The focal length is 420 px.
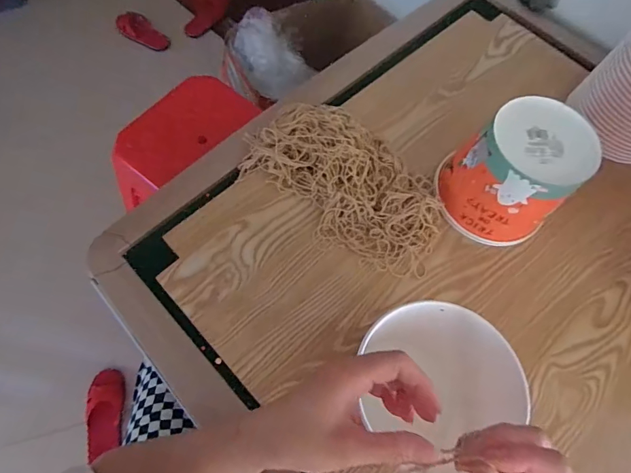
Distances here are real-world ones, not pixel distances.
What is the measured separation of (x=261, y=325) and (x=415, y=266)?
0.227 metres

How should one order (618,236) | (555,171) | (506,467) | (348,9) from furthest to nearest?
(348,9) > (618,236) > (555,171) > (506,467)

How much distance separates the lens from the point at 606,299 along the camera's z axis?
0.615 meters

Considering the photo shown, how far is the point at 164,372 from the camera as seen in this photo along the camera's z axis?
51.0 cm

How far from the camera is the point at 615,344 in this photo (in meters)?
0.593

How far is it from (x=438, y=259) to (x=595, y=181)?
0.286 metres

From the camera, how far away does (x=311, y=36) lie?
106.2cm

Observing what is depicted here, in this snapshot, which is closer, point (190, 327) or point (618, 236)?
point (190, 327)

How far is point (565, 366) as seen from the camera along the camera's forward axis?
0.570 metres

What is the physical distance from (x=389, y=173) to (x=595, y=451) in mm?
422

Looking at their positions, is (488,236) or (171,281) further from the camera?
(488,236)

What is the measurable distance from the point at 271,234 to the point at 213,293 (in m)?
0.116

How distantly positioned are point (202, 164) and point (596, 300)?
23.18 inches

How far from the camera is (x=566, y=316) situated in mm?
597

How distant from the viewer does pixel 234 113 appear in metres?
0.911

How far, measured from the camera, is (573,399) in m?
0.555

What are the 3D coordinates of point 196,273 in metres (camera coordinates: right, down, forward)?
(-0.160, 0.050, 0.552)

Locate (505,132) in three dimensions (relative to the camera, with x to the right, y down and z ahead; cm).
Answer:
(22.9, -12.7, 53.6)

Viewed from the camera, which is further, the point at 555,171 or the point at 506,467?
the point at 555,171

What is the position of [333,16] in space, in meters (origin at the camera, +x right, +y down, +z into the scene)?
(0.043, -0.560, 1.082)

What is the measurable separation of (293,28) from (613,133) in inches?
28.50

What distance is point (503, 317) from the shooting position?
584 mm

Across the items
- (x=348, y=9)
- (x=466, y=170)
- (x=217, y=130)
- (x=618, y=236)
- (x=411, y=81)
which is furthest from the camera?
(x=348, y=9)
